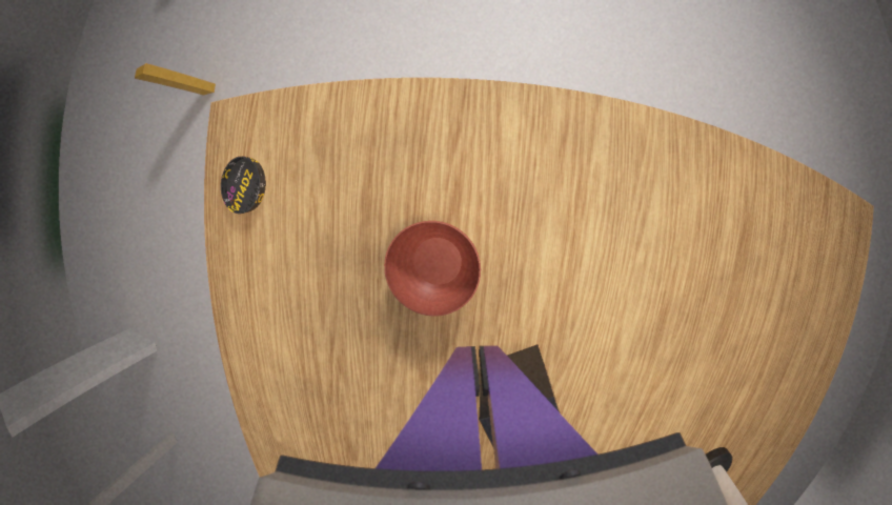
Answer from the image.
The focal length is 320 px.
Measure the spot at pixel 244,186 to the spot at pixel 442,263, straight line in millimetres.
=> 239
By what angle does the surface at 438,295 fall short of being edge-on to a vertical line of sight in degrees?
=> 40
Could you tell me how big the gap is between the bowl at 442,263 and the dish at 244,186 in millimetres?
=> 164
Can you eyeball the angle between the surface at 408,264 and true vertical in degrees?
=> 46
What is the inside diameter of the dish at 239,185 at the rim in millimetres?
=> 61
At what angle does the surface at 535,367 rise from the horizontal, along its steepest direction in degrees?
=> 90
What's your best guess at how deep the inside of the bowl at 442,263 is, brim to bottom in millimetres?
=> 33
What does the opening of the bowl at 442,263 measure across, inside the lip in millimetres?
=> 79
